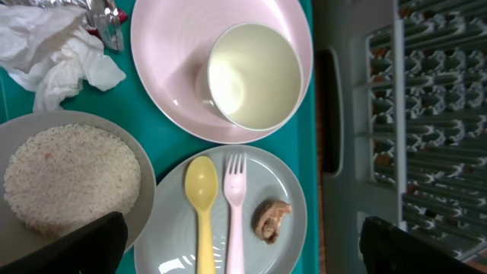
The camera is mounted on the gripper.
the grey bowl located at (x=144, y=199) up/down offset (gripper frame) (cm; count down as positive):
6.9
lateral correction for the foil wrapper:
left
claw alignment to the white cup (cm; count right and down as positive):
[0.9, -1.9]
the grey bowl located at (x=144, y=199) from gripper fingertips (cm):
14.6
